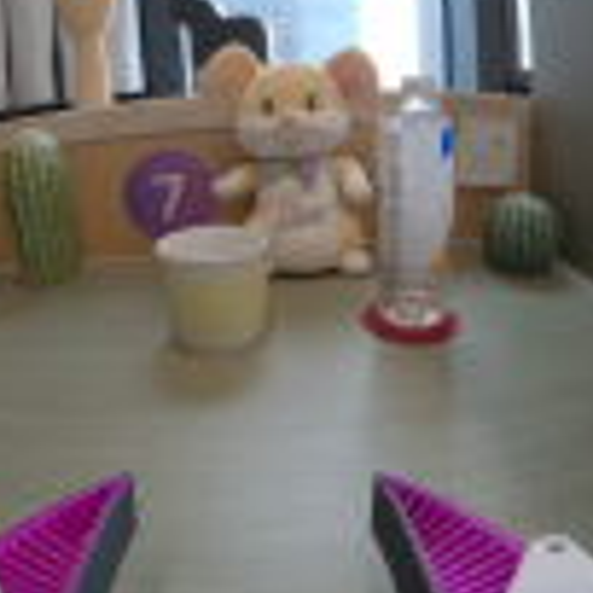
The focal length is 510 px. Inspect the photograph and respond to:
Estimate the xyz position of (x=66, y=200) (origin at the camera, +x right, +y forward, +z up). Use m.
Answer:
(-0.266, 0.544, 0.112)

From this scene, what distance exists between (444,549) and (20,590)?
0.10m

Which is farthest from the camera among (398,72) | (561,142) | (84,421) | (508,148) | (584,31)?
(398,72)

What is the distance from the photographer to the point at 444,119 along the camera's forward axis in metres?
0.38

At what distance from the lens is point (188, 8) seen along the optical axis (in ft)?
1.95

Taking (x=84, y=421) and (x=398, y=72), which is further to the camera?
(x=398, y=72)

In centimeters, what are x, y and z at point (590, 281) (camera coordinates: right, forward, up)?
(36.0, 54.5, 1.5)

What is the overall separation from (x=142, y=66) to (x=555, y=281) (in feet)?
2.99

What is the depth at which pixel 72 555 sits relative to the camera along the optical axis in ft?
0.34

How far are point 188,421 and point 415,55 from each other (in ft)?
3.91

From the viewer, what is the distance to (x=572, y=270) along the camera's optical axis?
1.897 feet

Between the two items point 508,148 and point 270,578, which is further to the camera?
point 508,148

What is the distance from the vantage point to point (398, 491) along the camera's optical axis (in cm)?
13.9

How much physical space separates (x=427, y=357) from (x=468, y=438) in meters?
0.10

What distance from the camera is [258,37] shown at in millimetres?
600

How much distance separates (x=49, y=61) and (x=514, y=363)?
878mm

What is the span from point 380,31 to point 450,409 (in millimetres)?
1120

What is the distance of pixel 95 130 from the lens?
572mm

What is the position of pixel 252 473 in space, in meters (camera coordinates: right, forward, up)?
(-0.024, 0.288, -0.105)

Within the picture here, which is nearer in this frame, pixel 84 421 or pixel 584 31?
pixel 84 421

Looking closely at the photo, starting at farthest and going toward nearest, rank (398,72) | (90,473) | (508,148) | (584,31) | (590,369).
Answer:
(398,72)
(508,148)
(584,31)
(590,369)
(90,473)

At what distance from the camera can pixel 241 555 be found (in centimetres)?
23.2

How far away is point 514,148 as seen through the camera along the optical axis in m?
0.64
